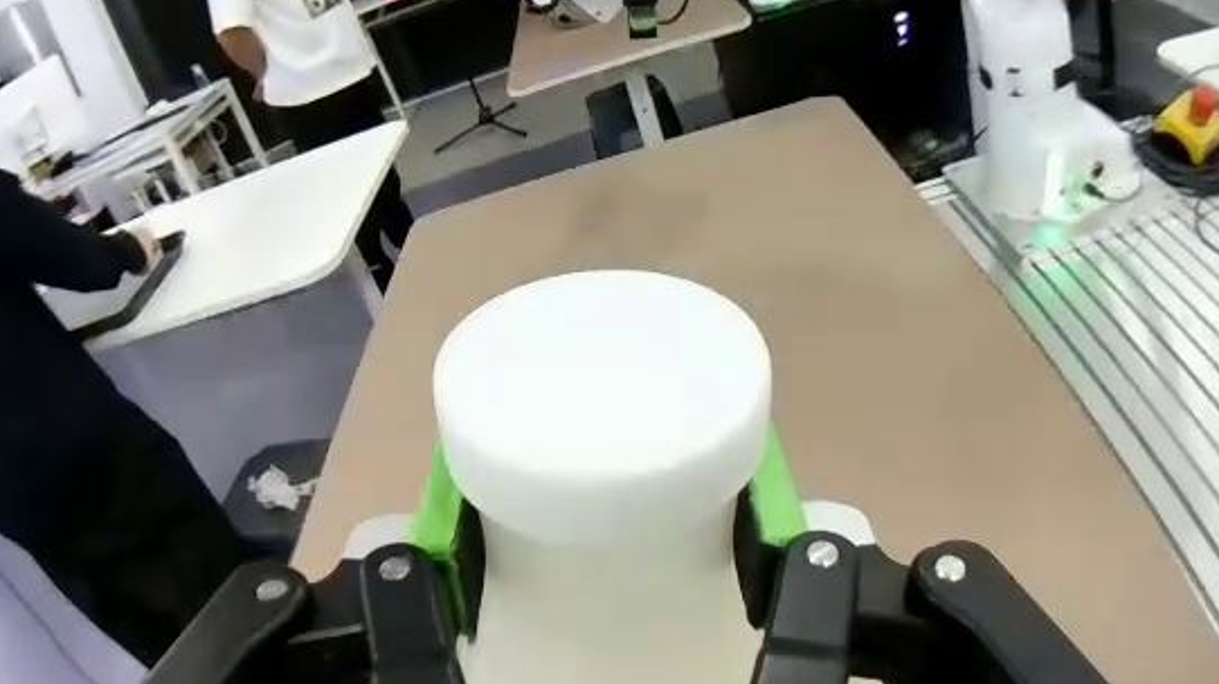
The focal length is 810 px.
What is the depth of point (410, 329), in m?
0.841
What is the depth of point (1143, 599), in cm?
34.3
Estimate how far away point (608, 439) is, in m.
0.105
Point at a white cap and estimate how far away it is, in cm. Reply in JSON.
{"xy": [603, 397], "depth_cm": 11.2}
